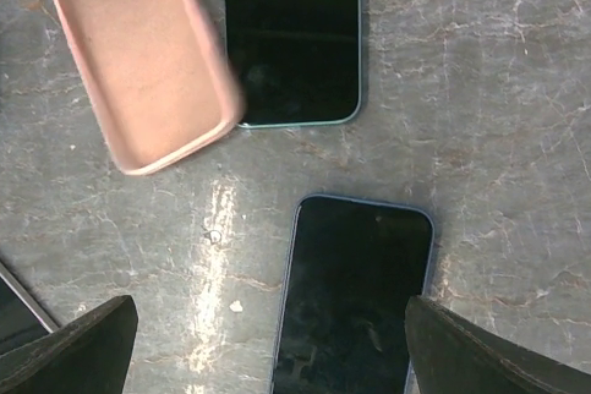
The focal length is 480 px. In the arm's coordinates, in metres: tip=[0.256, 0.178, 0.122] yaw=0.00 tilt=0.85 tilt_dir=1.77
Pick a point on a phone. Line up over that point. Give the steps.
Phone: pixel (360, 252)
Where the gripper would land: (316, 273)
Error right in the picture ≈ 0.022 m
Error up in the picture ≈ 0.011 m
Picture right, in the arm's axes = (cos(yaw), sin(yaw)) = (cos(0.00), sin(0.00)) = (1.000, 0.000)
Picture up, in the arm's axes = (-sin(yaw), cos(yaw)) = (0.000, 1.000)
Move = error right × picture right + error up × picture up = 0.022 × (1.000, 0.000) + 0.011 × (0.000, 1.000) = (0.022, 0.011) m
New position = tip + move = (0.256, 0.178) + (0.022, 0.011) = (0.278, 0.189) m
Length of the move = √(0.022² + 0.011²) = 0.025 m
Already lined up (within 0.02 m)? 0.025 ≥ 0.02, so no
